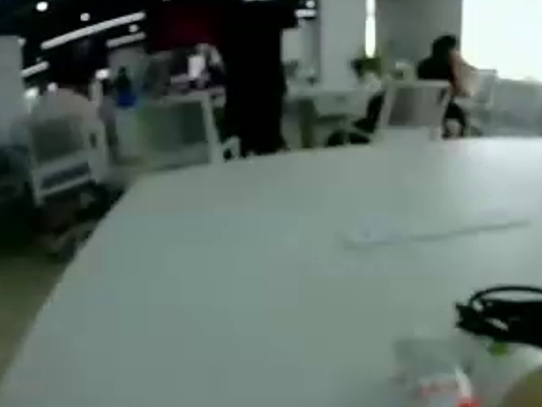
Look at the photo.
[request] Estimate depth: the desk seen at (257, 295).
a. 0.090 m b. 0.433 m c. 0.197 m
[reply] b
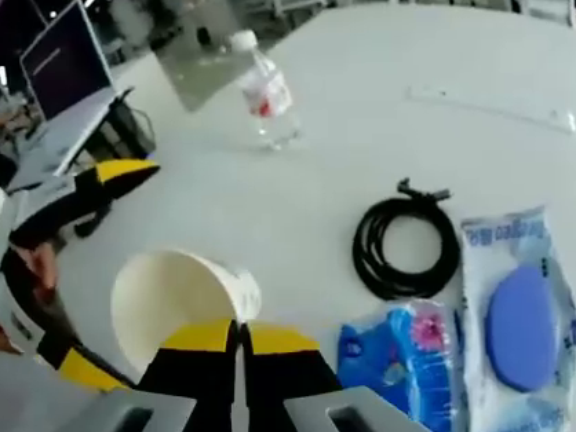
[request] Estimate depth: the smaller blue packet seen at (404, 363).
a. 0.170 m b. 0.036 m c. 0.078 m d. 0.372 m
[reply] a
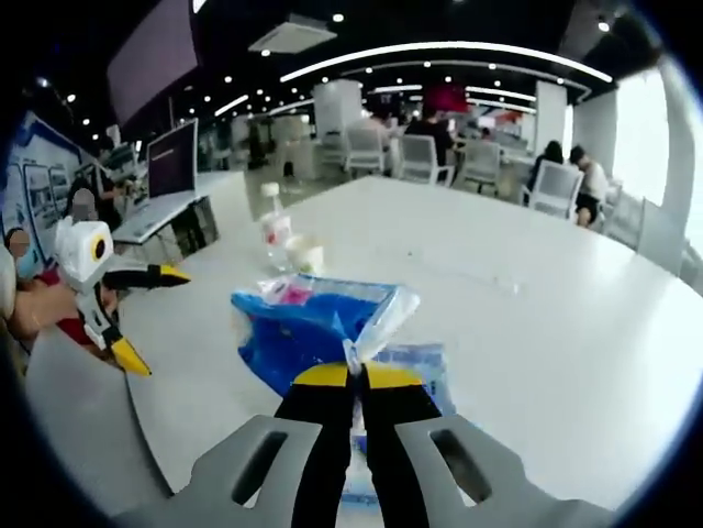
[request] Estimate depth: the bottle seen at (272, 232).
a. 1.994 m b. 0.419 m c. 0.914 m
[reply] b
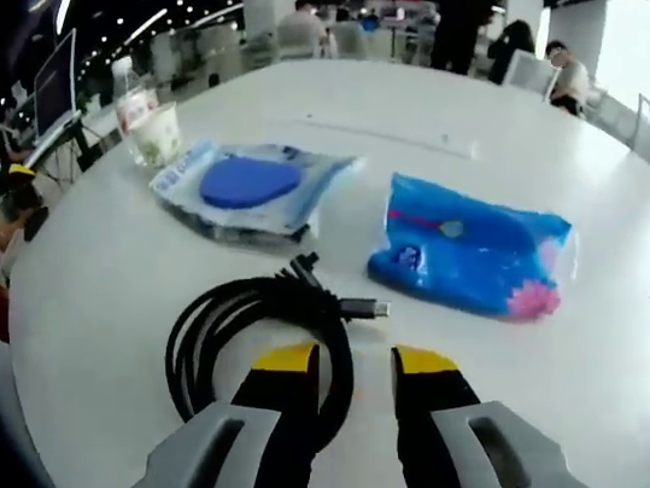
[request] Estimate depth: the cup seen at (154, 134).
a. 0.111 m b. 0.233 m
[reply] b
